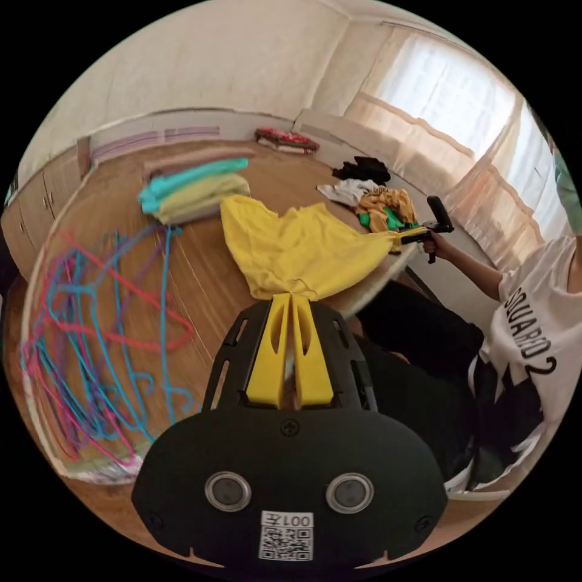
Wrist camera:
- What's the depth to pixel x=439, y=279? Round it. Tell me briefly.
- From where the picture was taken, pixel x=439, y=279 is about 50 in away.
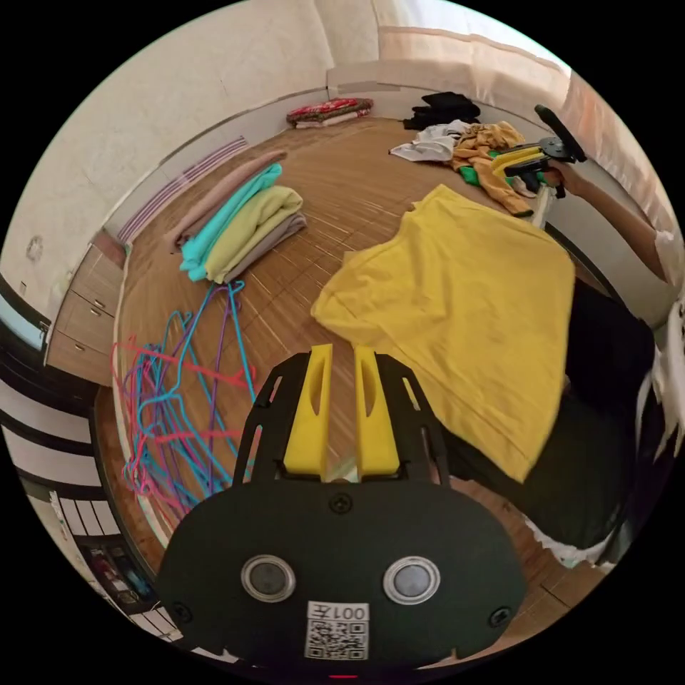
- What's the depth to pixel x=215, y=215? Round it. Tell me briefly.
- From where the picture was taken, pixel x=215, y=215 is about 10 in away.
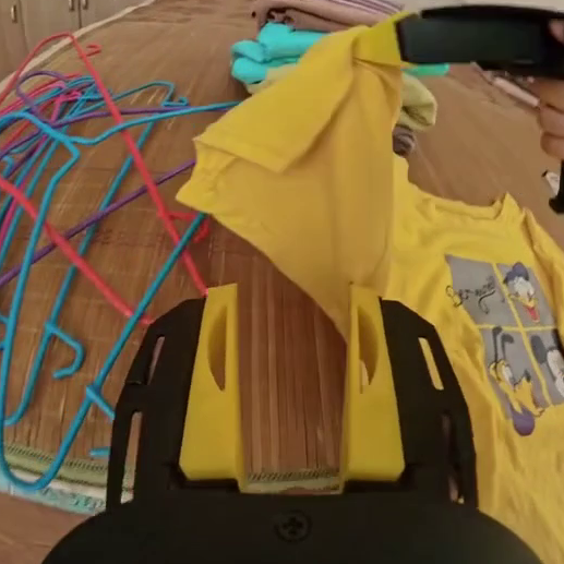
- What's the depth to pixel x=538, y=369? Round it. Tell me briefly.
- From where the picture was taken, pixel x=538, y=369 is about 9 in away.
